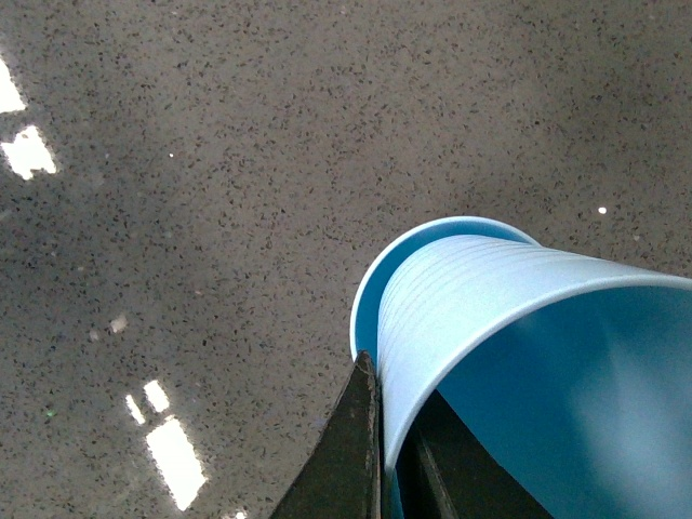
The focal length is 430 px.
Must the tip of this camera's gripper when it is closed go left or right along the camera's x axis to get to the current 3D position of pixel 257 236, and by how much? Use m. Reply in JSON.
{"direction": "left", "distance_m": 0.053}

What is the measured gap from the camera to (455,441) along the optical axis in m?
0.070

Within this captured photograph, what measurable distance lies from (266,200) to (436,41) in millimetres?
123

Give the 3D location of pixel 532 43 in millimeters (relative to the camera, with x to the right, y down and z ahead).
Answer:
(99, -118, 228)

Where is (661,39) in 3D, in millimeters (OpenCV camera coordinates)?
(169, -121, 230)

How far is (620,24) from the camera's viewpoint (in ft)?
0.752

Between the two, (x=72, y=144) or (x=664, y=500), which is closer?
(x=664, y=500)

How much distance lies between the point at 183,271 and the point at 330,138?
10.2cm

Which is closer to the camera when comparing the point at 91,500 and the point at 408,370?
the point at 408,370

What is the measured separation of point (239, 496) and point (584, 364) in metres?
0.177

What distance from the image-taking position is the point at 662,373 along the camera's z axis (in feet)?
0.354

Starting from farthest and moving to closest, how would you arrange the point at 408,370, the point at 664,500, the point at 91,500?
the point at 91,500 → the point at 664,500 → the point at 408,370

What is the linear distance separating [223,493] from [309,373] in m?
0.075

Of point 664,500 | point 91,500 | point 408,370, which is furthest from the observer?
point 91,500

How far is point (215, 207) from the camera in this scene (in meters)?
0.221

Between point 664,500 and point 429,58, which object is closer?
point 664,500

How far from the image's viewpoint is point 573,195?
225 millimetres

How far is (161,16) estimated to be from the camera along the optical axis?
8.81 inches

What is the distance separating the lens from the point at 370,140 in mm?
224

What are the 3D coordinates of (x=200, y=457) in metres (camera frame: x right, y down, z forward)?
(-0.074, 0.098, 0.218)

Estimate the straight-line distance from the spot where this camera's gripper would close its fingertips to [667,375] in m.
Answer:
0.073

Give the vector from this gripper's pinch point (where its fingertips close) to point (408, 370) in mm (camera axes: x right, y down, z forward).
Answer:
(3, -3, -22)

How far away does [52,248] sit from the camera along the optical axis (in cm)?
21.9

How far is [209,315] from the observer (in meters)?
0.219

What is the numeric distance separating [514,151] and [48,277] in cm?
25.0

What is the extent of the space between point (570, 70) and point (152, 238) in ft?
0.777

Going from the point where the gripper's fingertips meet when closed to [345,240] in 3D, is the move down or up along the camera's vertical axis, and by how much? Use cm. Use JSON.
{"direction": "up", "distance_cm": 3.5}
